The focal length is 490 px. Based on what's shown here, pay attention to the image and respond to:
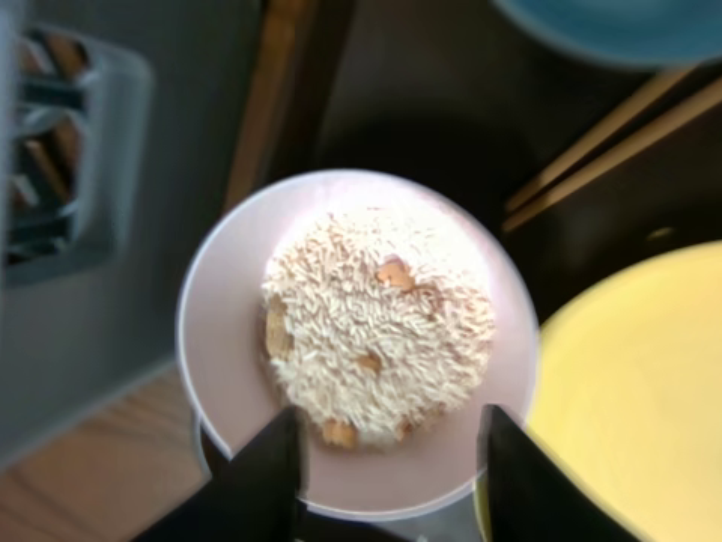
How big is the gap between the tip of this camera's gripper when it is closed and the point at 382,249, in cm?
9.9

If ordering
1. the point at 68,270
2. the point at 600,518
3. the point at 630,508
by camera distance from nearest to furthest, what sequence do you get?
the point at 600,518 → the point at 68,270 → the point at 630,508

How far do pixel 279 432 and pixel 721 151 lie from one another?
0.585 feet

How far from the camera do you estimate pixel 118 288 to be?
0.539 feet

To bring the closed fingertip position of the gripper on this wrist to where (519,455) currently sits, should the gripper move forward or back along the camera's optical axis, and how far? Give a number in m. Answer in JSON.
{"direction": "back", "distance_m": 0.024}

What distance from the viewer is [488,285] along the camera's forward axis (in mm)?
174

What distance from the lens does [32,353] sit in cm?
13.9

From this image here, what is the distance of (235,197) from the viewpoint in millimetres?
206

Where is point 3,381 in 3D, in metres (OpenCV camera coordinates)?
(-0.094, 0.029, 0.133)

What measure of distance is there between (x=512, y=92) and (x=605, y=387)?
12.0 centimetres

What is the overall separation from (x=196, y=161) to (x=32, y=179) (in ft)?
0.27

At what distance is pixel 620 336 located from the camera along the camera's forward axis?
0.600ft

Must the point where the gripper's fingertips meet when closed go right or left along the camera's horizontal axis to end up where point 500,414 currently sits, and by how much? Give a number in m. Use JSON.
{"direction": "right", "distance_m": 0.020}

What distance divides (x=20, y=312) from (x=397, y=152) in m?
0.13

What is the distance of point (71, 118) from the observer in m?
0.21

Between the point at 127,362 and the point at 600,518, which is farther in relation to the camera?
the point at 127,362

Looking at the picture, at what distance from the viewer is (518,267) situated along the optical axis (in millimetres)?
188

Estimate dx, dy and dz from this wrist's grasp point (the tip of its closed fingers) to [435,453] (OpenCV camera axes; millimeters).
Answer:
(23, 34, 87)

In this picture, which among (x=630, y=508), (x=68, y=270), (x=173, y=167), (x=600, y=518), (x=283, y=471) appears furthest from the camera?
(x=630, y=508)

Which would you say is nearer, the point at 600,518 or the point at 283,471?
the point at 600,518

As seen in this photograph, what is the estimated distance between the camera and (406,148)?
18.7 centimetres

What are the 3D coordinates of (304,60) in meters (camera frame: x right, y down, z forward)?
(-0.021, -0.080, 0.187)

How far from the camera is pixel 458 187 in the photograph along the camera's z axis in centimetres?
18.6

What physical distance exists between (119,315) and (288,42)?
0.12m

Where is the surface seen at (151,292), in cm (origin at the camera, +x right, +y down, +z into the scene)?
(-7.7, 0.8, 18.3)

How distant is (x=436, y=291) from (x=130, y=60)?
0.400ft

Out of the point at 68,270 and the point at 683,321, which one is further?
the point at 683,321
